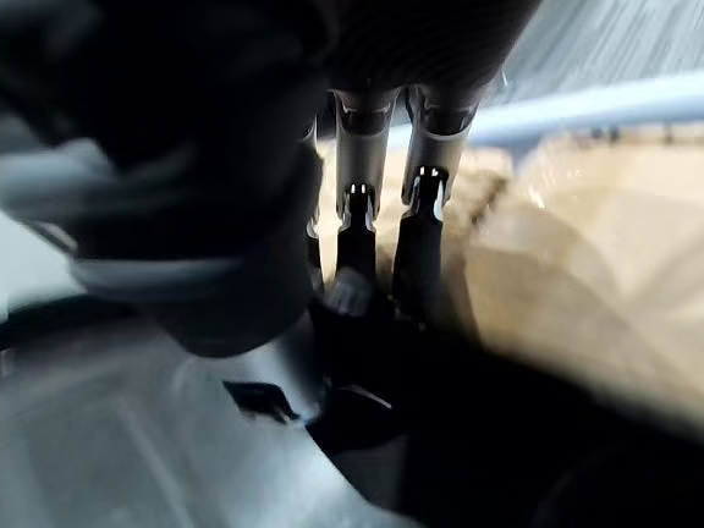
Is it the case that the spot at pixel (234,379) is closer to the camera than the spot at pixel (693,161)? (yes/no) yes
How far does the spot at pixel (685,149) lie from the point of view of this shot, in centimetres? 11.5 centimetres
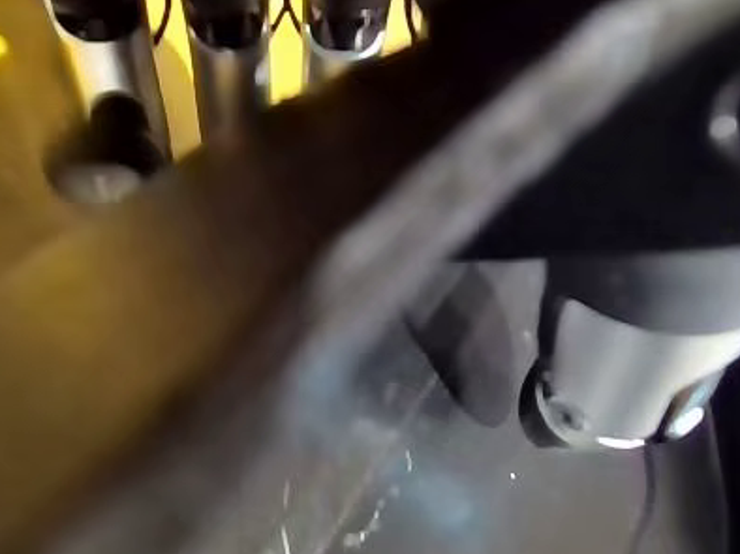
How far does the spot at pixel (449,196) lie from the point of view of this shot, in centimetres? 7.2 centimetres
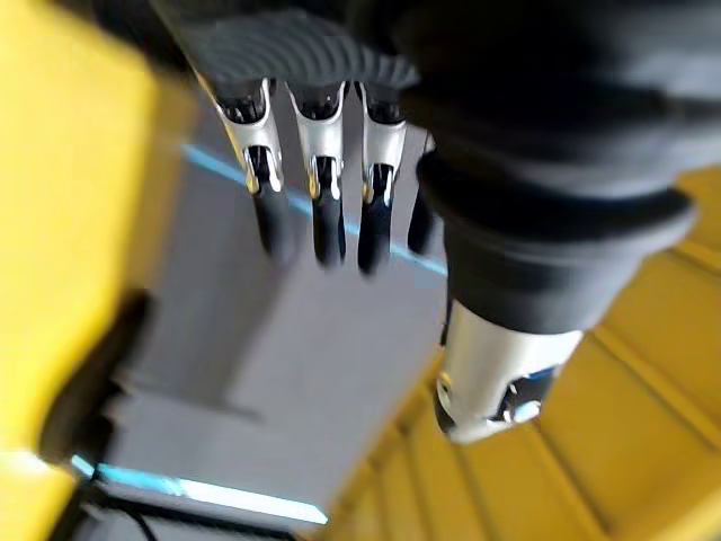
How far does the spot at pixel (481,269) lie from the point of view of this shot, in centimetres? 7.0 centimetres
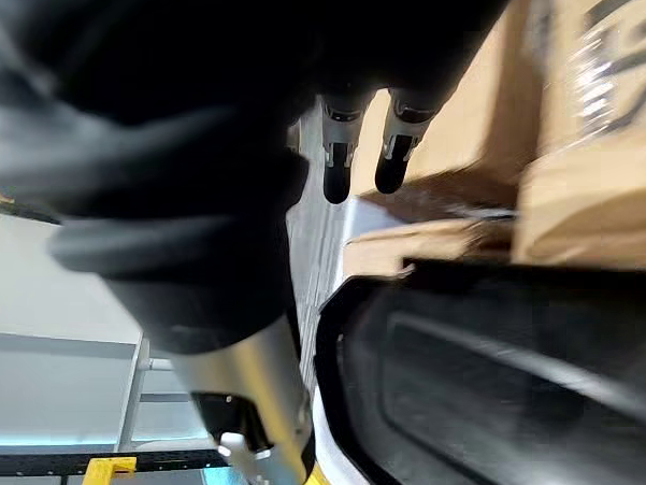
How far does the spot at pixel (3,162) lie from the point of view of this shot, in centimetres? 5.0 centimetres
